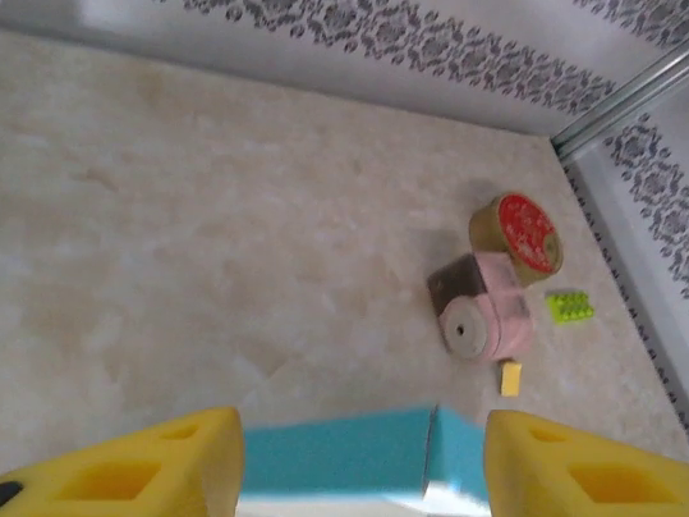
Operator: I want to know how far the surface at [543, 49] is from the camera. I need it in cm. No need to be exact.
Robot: About 56 cm.
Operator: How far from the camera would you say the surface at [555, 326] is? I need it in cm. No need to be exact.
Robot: 53 cm or so.
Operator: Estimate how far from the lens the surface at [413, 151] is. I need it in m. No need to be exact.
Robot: Roughly 0.53 m from the viewpoint.
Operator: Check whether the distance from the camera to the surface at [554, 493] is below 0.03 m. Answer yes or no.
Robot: No
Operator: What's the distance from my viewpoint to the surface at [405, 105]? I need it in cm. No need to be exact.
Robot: Close to 59 cm.
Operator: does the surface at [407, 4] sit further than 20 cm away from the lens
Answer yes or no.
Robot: Yes
